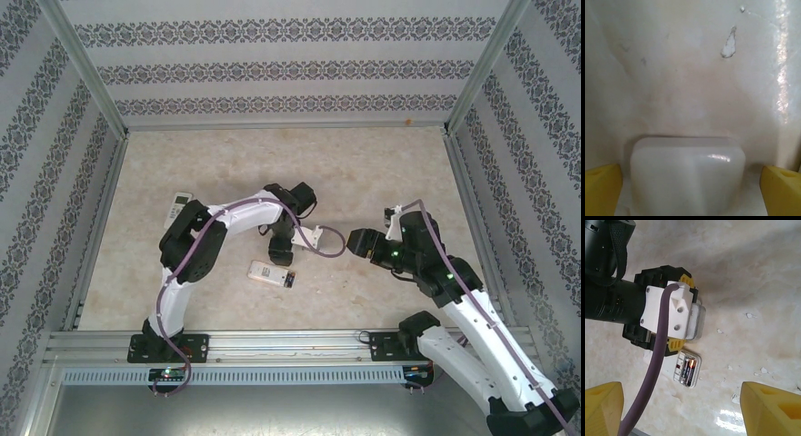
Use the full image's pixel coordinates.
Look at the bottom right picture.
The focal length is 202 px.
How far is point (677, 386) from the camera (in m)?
0.346
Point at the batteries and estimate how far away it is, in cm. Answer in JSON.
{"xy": [689, 370], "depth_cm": 31.8}
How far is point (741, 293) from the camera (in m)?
0.284
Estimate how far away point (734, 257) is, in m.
0.298
